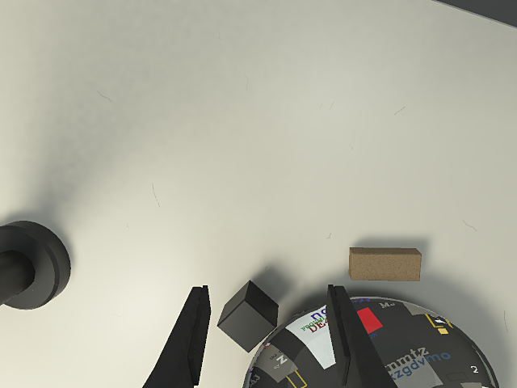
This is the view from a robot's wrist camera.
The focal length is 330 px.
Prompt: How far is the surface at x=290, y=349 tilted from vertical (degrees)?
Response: 69°.

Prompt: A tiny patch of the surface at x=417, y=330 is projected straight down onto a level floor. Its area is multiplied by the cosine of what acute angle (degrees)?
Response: 22°.

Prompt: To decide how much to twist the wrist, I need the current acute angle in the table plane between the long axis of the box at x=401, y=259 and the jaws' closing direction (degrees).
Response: 0°.

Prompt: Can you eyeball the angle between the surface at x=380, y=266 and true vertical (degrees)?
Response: 90°.

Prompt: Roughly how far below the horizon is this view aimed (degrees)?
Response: 77°.

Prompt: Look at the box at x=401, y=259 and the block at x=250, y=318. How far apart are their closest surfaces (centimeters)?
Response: 7.5cm.

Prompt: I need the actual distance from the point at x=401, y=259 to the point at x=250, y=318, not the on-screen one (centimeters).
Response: 14.3cm.

